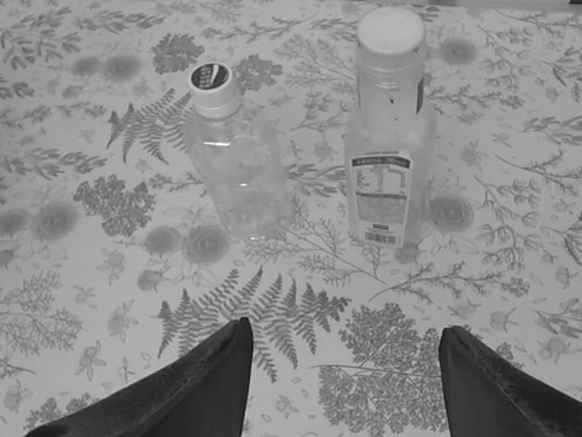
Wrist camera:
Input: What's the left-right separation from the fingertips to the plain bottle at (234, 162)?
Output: Left by 82 mm
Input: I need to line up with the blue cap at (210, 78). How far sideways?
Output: Left by 89 mm
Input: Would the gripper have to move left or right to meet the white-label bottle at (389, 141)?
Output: Right
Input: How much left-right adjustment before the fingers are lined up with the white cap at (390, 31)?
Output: Right by 22 mm
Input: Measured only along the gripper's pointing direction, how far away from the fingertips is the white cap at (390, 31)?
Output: ~208 mm
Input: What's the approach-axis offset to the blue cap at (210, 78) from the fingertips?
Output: ~231 mm
